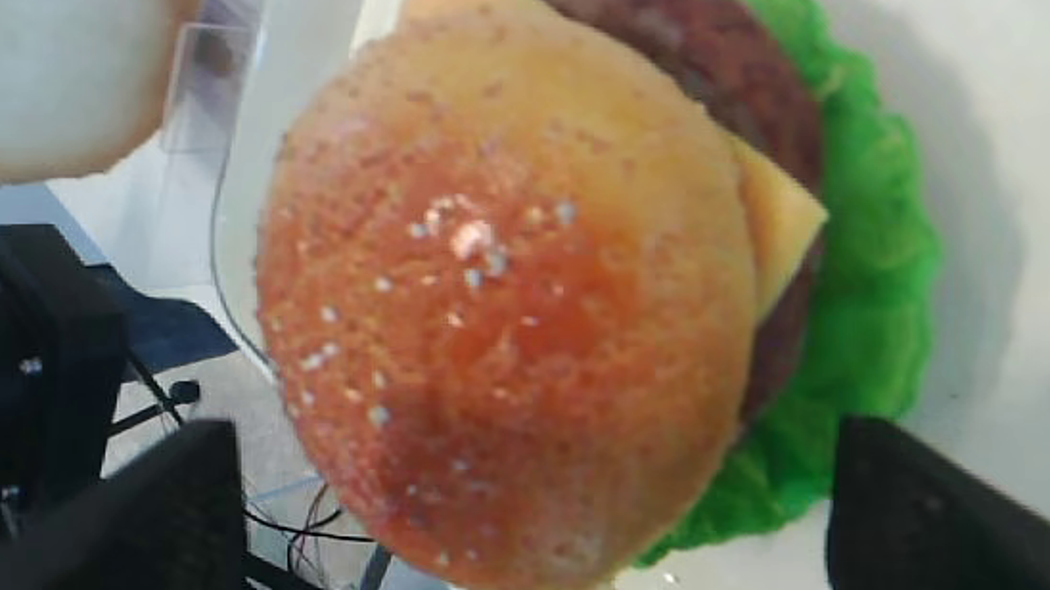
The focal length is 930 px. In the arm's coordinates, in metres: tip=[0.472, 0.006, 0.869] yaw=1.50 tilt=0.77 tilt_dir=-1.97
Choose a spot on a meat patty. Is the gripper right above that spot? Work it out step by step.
Meat patty: at (679, 20)
Where the gripper would land: (559, 468)
Offset right in the picture ≈ -0.004 m
Offset up in the picture ≈ 0.062 m
Picture right, in the arm's axes = (cos(yaw), sin(yaw)) = (cos(1.50), sin(1.50)) = (0.071, 0.997)
Picture up, in the arm's axes = (-sin(yaw), cos(yaw)) = (-0.997, 0.071)
Move = offset right · picture right + offset up · picture up = -0.004 · (0.071, 0.997) + 0.062 · (-0.997, 0.071) = (-0.062, 0.000) m
Goal = tip + move = (0.472, 0.006) + (-0.062, 0.000) = (0.410, 0.006) m
Distance to move = √((-0.062)² + 0.000²) = 0.062 m
Lined up (within 0.02 m)? 0.062 ≥ 0.02, so no
